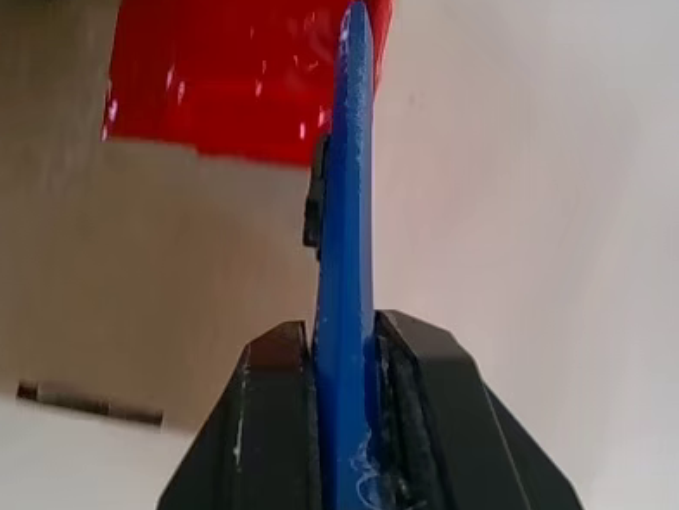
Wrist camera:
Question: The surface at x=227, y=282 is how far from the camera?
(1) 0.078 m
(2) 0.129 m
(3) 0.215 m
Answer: (2) 0.129 m

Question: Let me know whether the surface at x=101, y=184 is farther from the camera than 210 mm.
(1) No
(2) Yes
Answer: (1) No

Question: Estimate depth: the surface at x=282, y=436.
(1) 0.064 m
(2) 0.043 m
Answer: (1) 0.064 m

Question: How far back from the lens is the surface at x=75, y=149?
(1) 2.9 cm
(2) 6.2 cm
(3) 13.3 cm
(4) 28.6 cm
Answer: (3) 13.3 cm

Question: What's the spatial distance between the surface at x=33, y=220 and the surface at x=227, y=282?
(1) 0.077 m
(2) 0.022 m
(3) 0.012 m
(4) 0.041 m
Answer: (4) 0.041 m

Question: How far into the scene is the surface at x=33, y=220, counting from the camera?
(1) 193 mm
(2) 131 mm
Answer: (2) 131 mm

